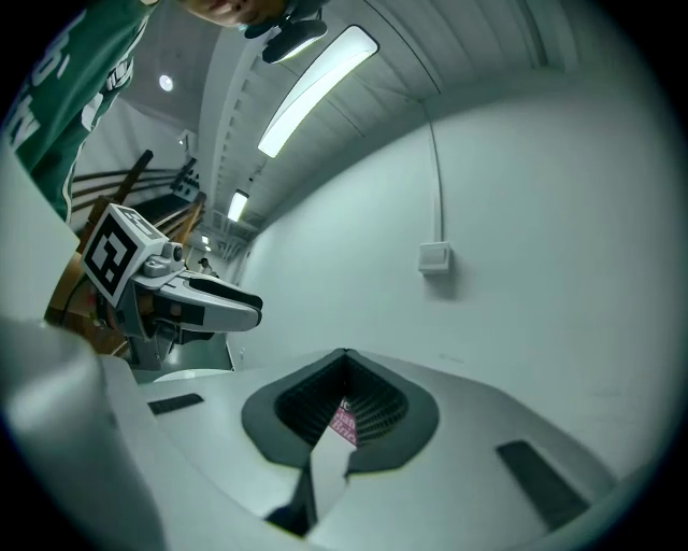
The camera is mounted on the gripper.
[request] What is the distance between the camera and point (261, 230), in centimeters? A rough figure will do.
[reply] Looks like 272 cm.
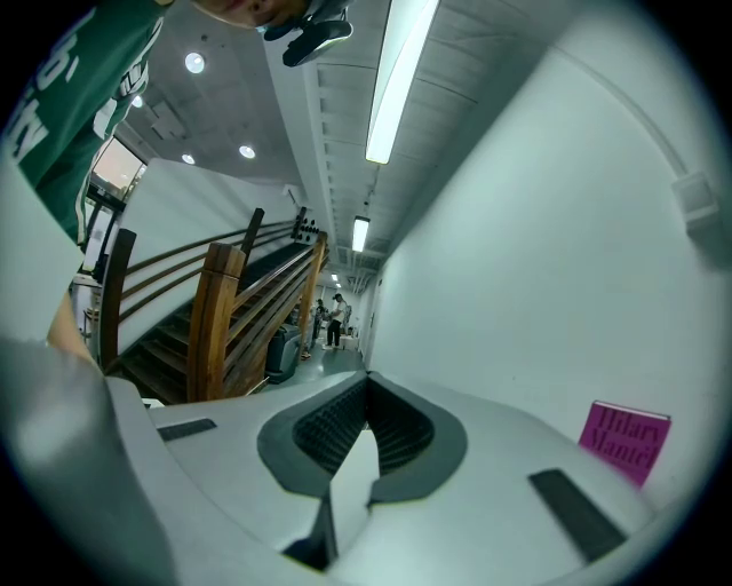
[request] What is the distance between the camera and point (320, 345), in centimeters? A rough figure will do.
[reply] Looks like 390 cm.
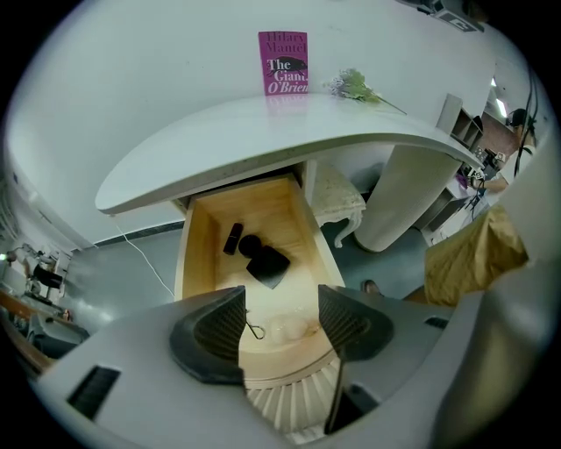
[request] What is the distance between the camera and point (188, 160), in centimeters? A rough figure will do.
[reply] Looks like 7 cm.
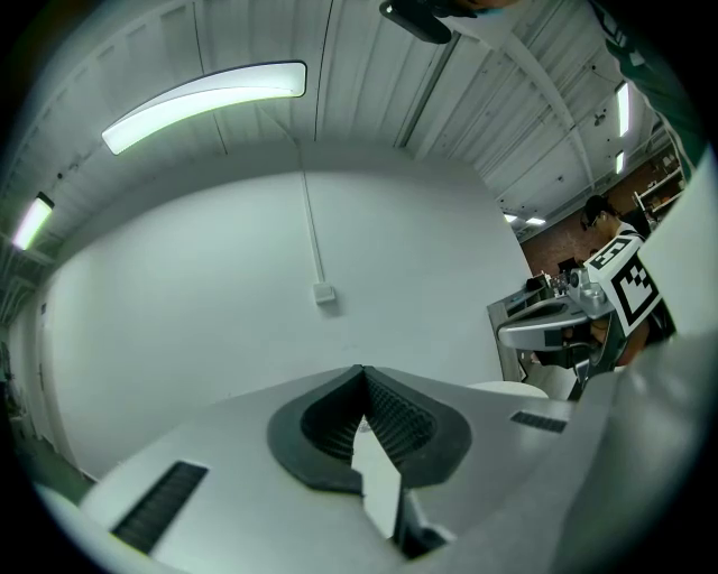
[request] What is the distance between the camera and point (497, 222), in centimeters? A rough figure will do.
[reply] Looks like 132 cm.
